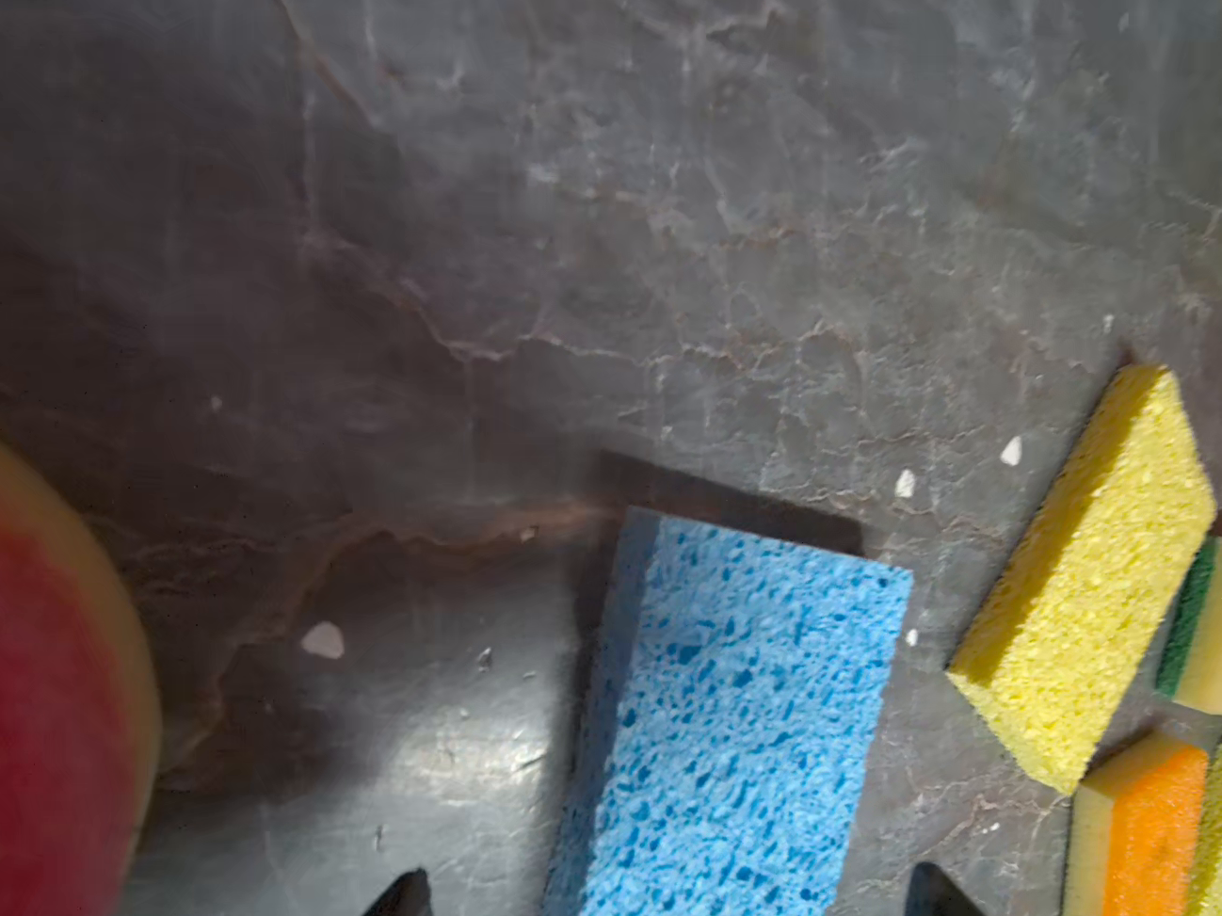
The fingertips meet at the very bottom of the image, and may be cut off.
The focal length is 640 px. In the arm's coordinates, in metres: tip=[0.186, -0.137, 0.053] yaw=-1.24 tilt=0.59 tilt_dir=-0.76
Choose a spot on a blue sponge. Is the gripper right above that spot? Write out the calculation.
Blue sponge: at (747, 629)
Spot straight below the gripper: (549, 760)
Gap right in the image ≈ 0.038 m
Gap up in the image ≈ 0.025 m
Image right, in the arm's axes = (cos(yaw), sin(yaw)) = (cos(-1.24), sin(-1.24)) = (0.325, -0.946)
Image up, in the arm's axes = (-sin(yaw), cos(yaw)) = (0.946, 0.325)
Move = gap right * image right + gap up * image up = 0.038 * (0.325, -0.946) + 0.025 * (0.946, 0.325) = (0.036, -0.028) m
New position = tip + move = (0.186, -0.137) + (0.036, -0.028) = (0.222, -0.165) m
Distance to move = sqrt(0.036^2 + (-0.028)^2) = 0.046 m
Lined up (within 0.02 m)? 0.046 >= 0.02, so no
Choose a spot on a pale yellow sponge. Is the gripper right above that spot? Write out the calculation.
Pale yellow sponge: at (1074, 609)
Spot straight below the gripper: (549, 760)
Gap right in the image ≈ 0.171 m
Gap up in the image ≈ 0.007 m
Image right, in the arm's axes = (cos(yaw), sin(yaw)) = (cos(-1.24), sin(-1.24)) = (0.325, -0.946)
Image up, in the arm's axes = (-sin(yaw), cos(yaw)) = (0.946, 0.325)
Move = gap right * image right + gap up * image up = 0.171 * (0.325, -0.946) + 0.007 * (0.946, 0.325) = (0.062, -0.159) m
New position = tip + move = (0.186, -0.137) + (0.062, -0.159) = (0.248, -0.296) m
Distance to move = sqrt(0.062^2 + (-0.159)^2) = 0.171 m
Lined up (within 0.02 m)? 0.171 >= 0.02, so no
